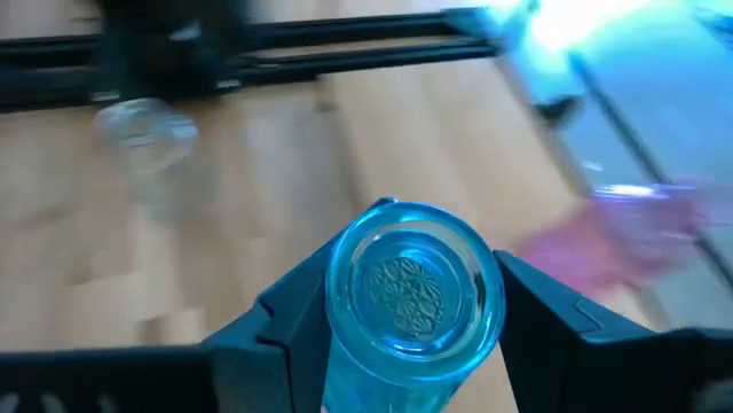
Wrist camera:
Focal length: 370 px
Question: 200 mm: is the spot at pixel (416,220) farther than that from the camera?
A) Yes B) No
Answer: B

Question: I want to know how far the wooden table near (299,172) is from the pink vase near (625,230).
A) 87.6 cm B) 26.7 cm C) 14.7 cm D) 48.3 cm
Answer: B

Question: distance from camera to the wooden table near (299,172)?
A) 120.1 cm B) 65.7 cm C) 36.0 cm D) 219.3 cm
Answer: C

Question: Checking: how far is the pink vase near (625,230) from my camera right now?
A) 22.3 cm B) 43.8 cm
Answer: A

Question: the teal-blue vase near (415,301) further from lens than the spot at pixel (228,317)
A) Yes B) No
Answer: B

